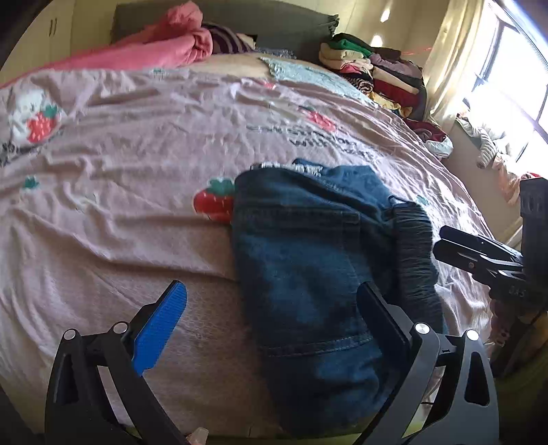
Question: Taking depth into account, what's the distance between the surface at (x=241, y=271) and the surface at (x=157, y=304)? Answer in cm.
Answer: My estimate is 6.2 centimeters.

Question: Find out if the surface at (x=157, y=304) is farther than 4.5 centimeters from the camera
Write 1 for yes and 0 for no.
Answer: 1

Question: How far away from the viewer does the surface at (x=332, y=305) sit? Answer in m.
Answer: It's 0.111 meters away.

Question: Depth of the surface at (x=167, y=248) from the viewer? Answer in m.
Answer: It's 0.139 meters away.

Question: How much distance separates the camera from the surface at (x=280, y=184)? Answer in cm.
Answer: 15.5 centimeters.

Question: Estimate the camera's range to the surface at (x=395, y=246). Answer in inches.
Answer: 5.3 inches, roughly.

